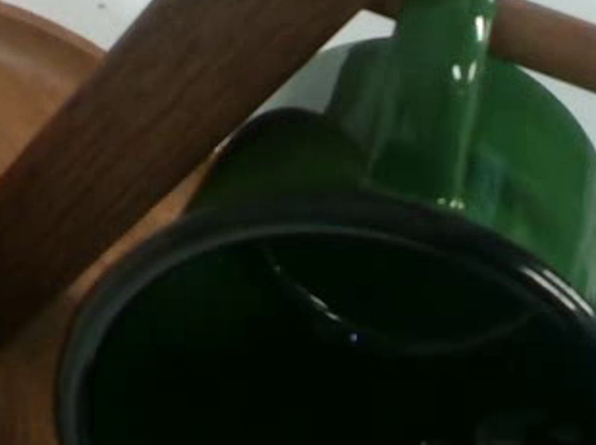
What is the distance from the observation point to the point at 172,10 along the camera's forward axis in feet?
0.619

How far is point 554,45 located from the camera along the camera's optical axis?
6.86 inches

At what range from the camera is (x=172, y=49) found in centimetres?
19.3

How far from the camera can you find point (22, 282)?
0.795 ft

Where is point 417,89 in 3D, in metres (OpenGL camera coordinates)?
(0.016, 0.018, -0.153)

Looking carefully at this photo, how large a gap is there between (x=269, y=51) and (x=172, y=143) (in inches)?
1.13

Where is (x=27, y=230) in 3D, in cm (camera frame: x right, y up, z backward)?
(-5.2, -0.1, -23.2)

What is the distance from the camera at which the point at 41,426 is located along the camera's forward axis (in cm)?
25.9

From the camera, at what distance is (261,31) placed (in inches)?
7.26

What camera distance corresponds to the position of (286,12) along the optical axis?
181 mm

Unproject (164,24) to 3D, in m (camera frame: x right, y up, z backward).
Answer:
(-0.021, 0.032, -0.191)

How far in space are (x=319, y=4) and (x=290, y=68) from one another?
13 millimetres

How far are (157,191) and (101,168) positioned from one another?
0.035ft

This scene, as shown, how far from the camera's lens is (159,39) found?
193 mm

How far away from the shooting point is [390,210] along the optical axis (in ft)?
0.465

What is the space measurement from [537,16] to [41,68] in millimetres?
165

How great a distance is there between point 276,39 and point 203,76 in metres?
0.016
